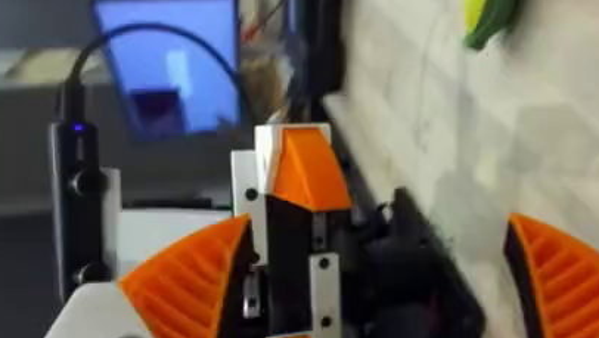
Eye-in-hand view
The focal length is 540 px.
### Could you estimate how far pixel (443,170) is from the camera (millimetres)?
About 482mm from the camera.

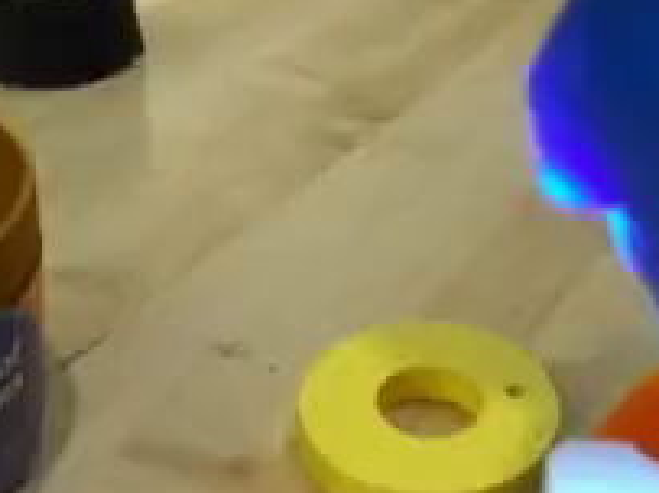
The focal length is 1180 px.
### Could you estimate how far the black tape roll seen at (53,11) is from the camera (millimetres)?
About 600mm from the camera.

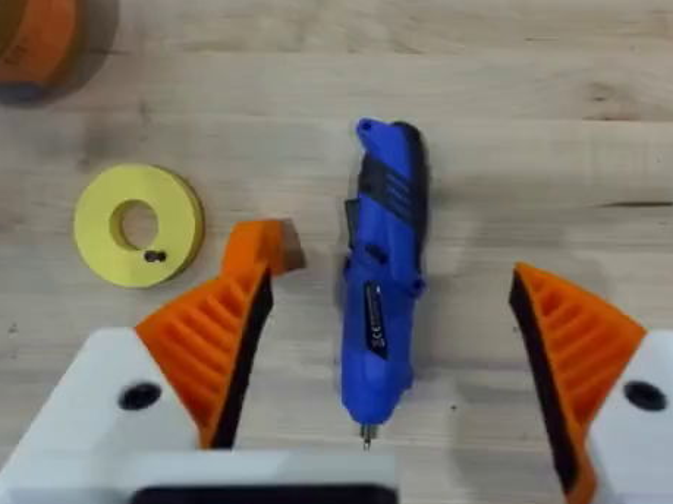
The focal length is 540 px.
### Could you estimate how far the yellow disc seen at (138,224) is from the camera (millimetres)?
About 406mm from the camera.

